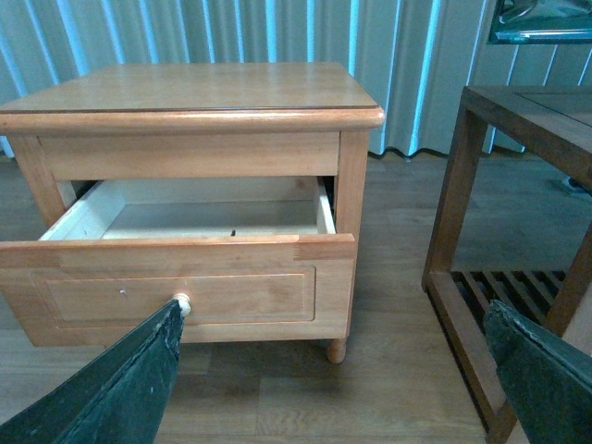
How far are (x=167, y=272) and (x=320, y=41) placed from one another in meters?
1.289

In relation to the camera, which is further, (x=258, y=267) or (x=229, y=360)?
(x=229, y=360)

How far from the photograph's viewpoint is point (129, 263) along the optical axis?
0.373 m

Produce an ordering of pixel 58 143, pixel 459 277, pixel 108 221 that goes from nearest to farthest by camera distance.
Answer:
pixel 58 143, pixel 108 221, pixel 459 277

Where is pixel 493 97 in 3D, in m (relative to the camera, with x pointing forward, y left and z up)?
(0.588, -0.317, 0.208)

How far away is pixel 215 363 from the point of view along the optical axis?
0.723m

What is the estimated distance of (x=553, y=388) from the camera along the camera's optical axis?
77 millimetres

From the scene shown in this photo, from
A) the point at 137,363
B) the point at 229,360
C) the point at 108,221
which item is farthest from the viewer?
the point at 229,360

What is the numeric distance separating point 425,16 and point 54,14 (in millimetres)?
1334

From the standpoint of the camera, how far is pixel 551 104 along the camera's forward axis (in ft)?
1.795

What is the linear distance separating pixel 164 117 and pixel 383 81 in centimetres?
126.4

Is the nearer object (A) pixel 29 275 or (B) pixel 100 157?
(A) pixel 29 275

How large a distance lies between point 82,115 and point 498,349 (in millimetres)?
481

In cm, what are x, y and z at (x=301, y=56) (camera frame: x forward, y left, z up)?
(140.8, -1.7, 65.1)

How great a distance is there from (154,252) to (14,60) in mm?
1497

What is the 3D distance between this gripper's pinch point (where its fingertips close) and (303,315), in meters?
0.331

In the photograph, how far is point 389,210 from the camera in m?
1.259

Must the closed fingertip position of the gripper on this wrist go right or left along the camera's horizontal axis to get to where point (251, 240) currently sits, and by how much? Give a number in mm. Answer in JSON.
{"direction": "left", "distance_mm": 53}

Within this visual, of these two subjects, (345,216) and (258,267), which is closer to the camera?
(258,267)

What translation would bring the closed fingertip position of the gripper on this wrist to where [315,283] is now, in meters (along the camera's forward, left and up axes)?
(0.297, -0.013, -0.039)

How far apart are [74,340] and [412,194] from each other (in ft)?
3.871

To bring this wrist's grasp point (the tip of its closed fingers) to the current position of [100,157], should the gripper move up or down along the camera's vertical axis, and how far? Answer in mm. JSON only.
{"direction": "up", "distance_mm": 110}

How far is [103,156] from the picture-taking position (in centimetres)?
46.5

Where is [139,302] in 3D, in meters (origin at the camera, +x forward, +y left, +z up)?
(0.402, 0.173, -0.084)

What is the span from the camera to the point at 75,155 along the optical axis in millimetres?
462

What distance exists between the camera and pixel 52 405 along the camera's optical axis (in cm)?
6.1

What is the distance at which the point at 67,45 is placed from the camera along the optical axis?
4.350 feet
